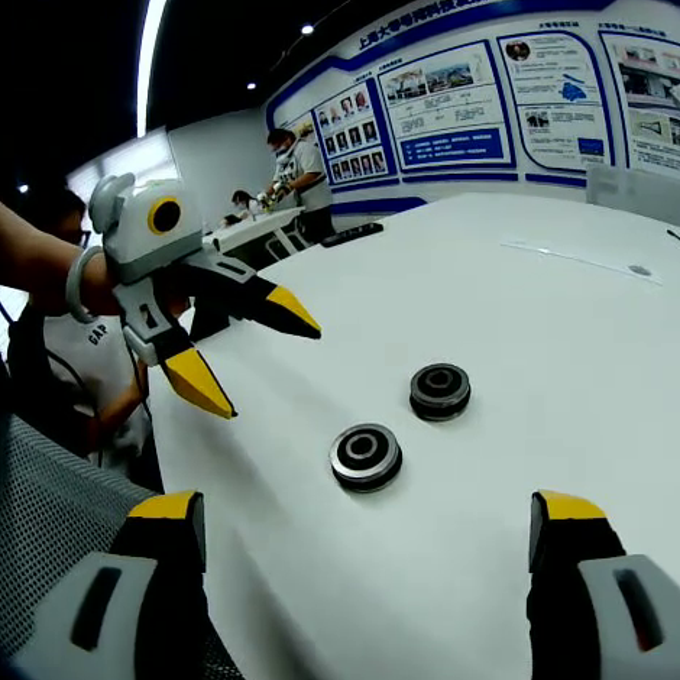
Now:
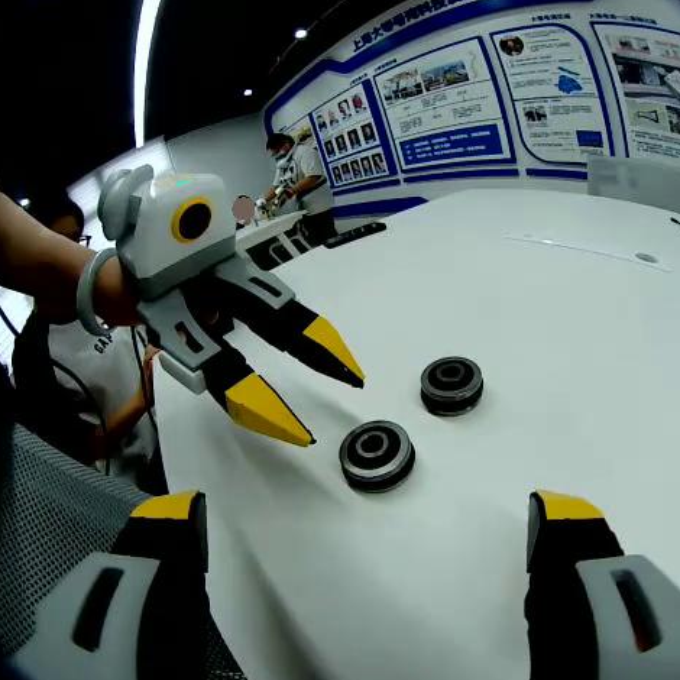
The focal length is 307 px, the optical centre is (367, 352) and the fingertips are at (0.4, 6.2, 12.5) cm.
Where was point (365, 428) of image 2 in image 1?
[354, 431]
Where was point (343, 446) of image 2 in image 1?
[333, 447]
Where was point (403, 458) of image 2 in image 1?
[391, 460]
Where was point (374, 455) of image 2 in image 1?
[362, 456]
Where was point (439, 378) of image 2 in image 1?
[428, 384]
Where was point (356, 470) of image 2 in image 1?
[345, 471]
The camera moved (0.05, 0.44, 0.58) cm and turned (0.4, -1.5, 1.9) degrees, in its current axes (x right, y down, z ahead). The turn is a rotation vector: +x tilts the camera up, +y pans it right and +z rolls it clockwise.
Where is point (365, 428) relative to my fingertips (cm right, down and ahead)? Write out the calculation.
In image 1: (354, 431)
Lens distortion: small
Without the rotation = (354, 431) rotated by (-0.4, 1.5, -1.9) degrees = (365, 433)
Parallax in y = 433 - 428 = 5 px, too small to triangulate
Estimated depth ≈ 17.8 cm
Right of the camera = (x - centre x) * depth / focal length = (365 - 367) * 17.8 / 307 = -0.1 cm
Down from the camera = (y - centre y) * depth / focal length = (428 - 352) * 17.8 / 307 = 4.4 cm
From the fingertips = (right, down, depth) - fingertips = (-0.1, 4.4, 17.8) - (0.4, 6.2, 12.5) = (-0.5, -1.8, 5.3) cm
Would the fingertips close on that exact spot? no
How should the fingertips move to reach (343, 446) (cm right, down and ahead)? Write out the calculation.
In image 1: (333, 447)
Lens distortion: small
Without the rotation = (333, 447) rotated by (-0.4, 1.5, -1.9) degrees = (344, 450)
Parallax in y = 450 - 446 = 4 px, too small to triangulate
Estimated depth ≈ 17.2 cm
Right of the camera = (x - centre x) * depth / focal length = (343 - 367) * 17.2 / 307 = -1.3 cm
Down from the camera = (y - centre y) * depth / focal length = (446 - 352) * 17.2 / 307 = 5.3 cm
From the fingertips = (right, down, depth) - fingertips = (-1.3, 5.3, 17.2) - (0.4, 6.2, 12.5) = (-1.7, -0.9, 4.7) cm
Would the fingertips close on that exact spot? no
